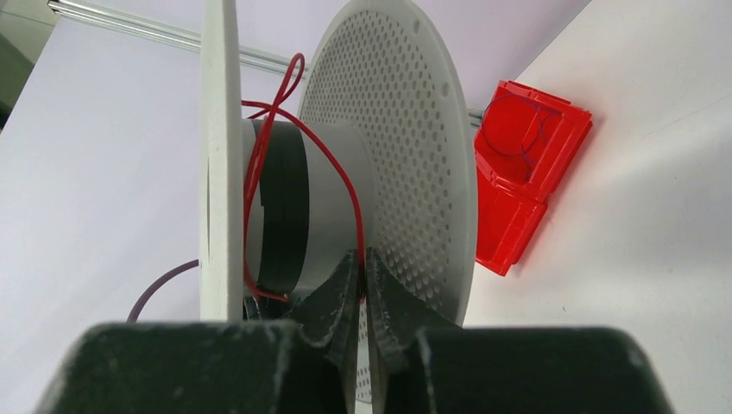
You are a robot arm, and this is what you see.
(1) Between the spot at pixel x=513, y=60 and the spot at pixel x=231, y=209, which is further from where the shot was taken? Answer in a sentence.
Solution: Of the pair the spot at pixel x=231, y=209 and the spot at pixel x=513, y=60, the one farther out is the spot at pixel x=513, y=60.
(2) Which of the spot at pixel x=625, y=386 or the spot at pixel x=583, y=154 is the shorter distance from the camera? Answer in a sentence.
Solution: In this photo, of the spot at pixel x=625, y=386 and the spot at pixel x=583, y=154, the one closer to the camera is the spot at pixel x=625, y=386.
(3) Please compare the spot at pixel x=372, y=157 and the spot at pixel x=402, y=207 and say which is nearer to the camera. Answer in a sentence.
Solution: Of the spot at pixel x=372, y=157 and the spot at pixel x=402, y=207, nearest the camera position is the spot at pixel x=402, y=207.
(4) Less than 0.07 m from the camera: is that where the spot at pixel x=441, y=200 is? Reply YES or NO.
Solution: NO
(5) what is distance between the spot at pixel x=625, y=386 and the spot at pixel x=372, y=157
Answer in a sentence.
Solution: The spot at pixel x=625, y=386 and the spot at pixel x=372, y=157 sit about 0.137 m from each other.
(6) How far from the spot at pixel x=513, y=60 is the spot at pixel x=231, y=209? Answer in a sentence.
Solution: Between the spot at pixel x=231, y=209 and the spot at pixel x=513, y=60, the distance is 0.724 m.
